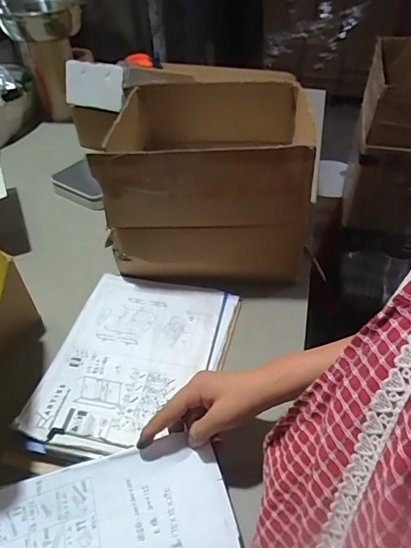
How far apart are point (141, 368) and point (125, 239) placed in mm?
201

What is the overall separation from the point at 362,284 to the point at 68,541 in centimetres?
87.8

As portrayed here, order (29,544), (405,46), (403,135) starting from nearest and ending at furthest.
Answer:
(29,544) → (403,135) → (405,46)

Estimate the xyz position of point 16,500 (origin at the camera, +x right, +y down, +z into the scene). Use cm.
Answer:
(-20.2, 24.4, 44.0)

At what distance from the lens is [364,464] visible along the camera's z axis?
0.698 feet

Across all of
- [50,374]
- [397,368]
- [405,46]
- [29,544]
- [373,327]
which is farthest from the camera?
[405,46]

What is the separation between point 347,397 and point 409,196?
1035 mm

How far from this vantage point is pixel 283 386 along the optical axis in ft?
1.426

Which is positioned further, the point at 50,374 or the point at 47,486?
the point at 50,374

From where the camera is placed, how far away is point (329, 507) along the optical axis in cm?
22.4

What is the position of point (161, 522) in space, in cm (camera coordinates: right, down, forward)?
(-4.6, 25.8, 42.0)

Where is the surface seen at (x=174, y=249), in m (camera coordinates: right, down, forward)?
(-0.047, -0.037, 0.645)

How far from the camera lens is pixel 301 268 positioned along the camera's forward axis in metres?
0.676

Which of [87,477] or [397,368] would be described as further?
[87,477]

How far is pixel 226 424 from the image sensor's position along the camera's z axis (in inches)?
16.87

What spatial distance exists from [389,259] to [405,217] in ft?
0.521

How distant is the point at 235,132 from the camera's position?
808mm

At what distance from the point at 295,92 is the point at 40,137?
2.395 feet

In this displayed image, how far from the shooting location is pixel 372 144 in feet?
3.288

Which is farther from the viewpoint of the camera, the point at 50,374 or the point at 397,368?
the point at 50,374

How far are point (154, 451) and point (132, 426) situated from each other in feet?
0.179

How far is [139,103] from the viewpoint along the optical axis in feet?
2.392

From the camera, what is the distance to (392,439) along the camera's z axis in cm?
20.0
